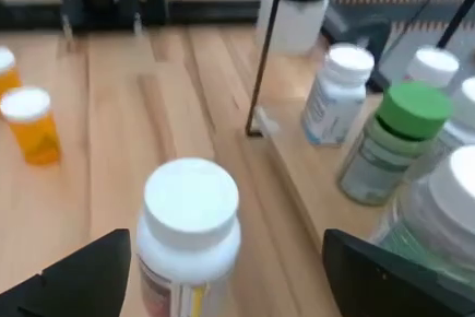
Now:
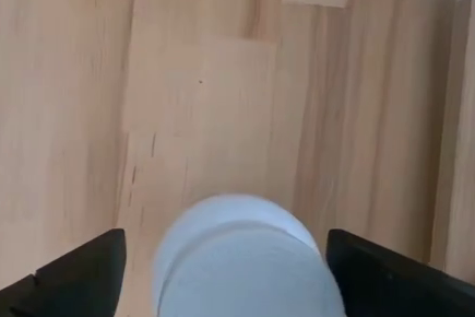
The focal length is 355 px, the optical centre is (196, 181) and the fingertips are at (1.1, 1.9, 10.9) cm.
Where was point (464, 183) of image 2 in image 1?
[311, 206]
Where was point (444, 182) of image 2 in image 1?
[302, 211]
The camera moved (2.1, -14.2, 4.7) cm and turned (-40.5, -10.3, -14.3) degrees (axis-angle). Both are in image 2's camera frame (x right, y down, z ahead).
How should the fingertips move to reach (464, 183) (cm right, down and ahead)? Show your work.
Same point in image 1: (311, 206)
Lens distortion: small
Corrected for the turn = (311, 206) rotated by (40.5, 10.3, 14.3) degrees = (448, -38)
Parallax in y = -38 - 183 = -221 px
Pixels from centre = -38 - 181 = -219 px
Depth = (focal length · move down - pixels from centre · move ahead) / parallax = (355 · (-14.2) - (-219) · 4.7) / (-221) = (-5041 - (-1029.3)) / (-221) = -4011.7 / (-221) = 18.2 cm
Right of the camera ≈ 14.0 cm
Down from the camera ≈ 0.1 cm
From the fingertips = (right, down, depth) - fingertips = (14.0, 0.1, 18.2) - (1.1, 1.9, 10.9) = (12.9, -1.8, 7.3) cm
If I closed now, would that point be between the fingertips? no
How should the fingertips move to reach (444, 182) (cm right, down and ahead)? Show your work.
Same point in image 1: (302, 211)
Lens distortion: small
Corrected for the turn = (302, 211) rotated by (40.5, 10.3, 14.3) degrees = (432, -33)
Parallax in y = -33 - 182 = -215 px
Pixels from centre = -33 - 181 = -214 px
Depth = (focal length · move down - pixels from centre · move ahead) / parallax = (355 · (-14.2) - (-214) · 4.7) / (-215) = (-5041 - (-1005.8)) / (-215) = -4035.2 / (-215) = 18.8 cm
Right of the camera = (x - centre x) · depth / focal length = (444 - 196) · 18.8 / 355 = 13.1 cm
Down from the camera = (y - centre y) · depth / focal length = (182 - 181) · 18.8 / 355 = 0.1 cm
From the fingertips = (right, down, depth) - fingertips = (13.1, 0.1, 18.8) - (1.1, 1.9, 10.9) = (12.0, -1.8, 7.9) cm
If I closed now, would that point be between the fingertips? no
